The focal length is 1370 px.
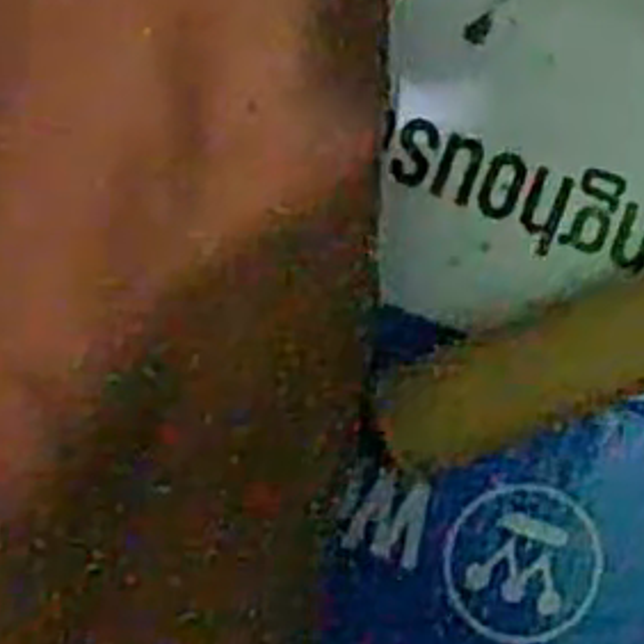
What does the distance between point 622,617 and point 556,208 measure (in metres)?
0.10

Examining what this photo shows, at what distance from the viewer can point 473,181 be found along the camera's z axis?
30.4 centimetres

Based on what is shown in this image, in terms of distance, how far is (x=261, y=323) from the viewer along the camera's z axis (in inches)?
11.46

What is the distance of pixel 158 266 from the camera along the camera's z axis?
27.8cm

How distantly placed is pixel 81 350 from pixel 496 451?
97 mm

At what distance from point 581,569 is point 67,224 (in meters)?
0.14

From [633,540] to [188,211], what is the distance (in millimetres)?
126

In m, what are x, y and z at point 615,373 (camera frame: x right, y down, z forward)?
(0.067, 0.012, 0.309)

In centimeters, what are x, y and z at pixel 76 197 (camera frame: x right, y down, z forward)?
(-4.6, -2.3, 26.5)

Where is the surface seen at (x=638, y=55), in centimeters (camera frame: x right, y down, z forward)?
(7.1, -6.0, 30.3)

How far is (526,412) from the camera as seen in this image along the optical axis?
1.011ft

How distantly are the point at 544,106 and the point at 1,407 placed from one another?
13.4 centimetres

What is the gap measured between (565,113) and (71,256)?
114 mm

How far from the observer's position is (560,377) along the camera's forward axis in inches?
12.14

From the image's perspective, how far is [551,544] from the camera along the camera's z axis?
0.31 metres

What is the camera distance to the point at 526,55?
0.30 metres

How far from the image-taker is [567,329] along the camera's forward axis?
30.8 cm

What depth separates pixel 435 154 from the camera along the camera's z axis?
0.30 meters
